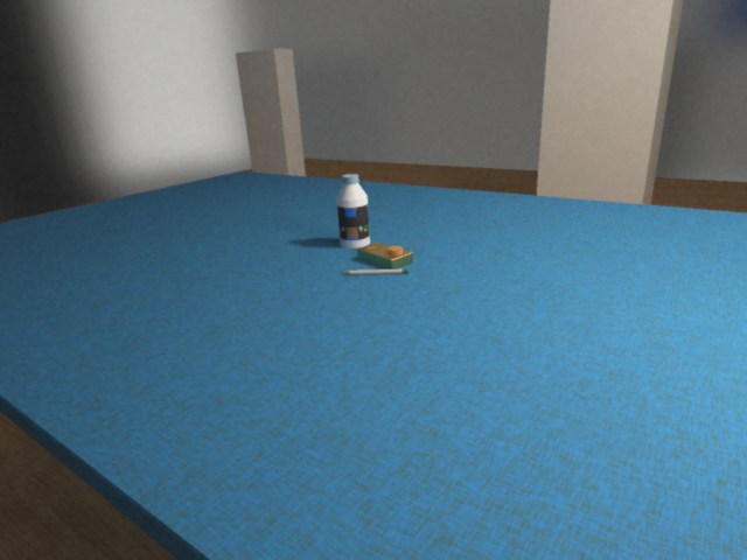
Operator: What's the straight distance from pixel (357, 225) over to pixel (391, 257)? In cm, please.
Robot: 13.7 centimeters
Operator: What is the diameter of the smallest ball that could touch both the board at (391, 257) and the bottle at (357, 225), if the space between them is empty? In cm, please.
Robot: 4.8 centimeters
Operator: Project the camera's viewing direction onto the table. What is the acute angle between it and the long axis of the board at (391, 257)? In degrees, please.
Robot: 40°
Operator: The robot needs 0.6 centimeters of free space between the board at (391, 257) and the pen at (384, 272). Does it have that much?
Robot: yep
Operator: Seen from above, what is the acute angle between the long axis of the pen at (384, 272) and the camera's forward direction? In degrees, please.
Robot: 85°
